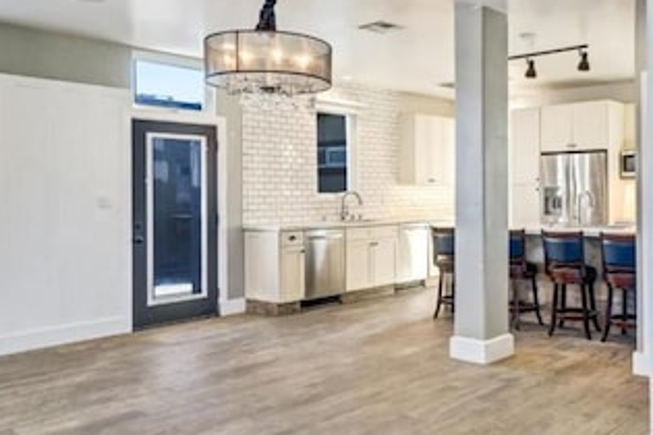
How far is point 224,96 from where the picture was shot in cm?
695

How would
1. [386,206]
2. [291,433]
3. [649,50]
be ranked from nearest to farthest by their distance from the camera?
[649,50]
[291,433]
[386,206]

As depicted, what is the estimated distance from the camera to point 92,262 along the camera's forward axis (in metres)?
6.16

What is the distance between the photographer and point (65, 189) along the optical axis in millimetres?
5989

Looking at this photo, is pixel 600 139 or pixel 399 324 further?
pixel 600 139

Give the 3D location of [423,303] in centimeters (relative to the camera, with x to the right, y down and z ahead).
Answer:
(115, 99, 736)

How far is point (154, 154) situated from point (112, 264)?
1.11 meters

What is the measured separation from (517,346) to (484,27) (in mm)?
2575

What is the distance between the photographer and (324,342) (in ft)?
18.5

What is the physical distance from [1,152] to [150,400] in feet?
8.56

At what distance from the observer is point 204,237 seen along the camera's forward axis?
695 cm

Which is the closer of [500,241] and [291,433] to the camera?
[291,433]

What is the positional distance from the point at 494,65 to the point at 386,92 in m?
3.91

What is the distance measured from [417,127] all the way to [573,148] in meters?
2.14

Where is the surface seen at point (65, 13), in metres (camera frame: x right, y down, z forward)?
(-1.95, -1.58, 5.34)

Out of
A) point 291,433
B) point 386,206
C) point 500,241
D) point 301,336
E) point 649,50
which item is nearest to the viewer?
point 649,50

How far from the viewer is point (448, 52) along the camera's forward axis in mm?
6344

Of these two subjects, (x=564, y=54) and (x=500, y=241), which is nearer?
(x=500, y=241)

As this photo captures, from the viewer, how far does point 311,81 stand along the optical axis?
393cm

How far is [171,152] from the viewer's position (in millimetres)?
6720

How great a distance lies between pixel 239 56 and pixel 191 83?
3362mm

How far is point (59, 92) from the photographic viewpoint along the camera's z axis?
19.5ft

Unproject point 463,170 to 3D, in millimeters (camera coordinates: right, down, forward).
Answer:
(1066, -360, 4835)
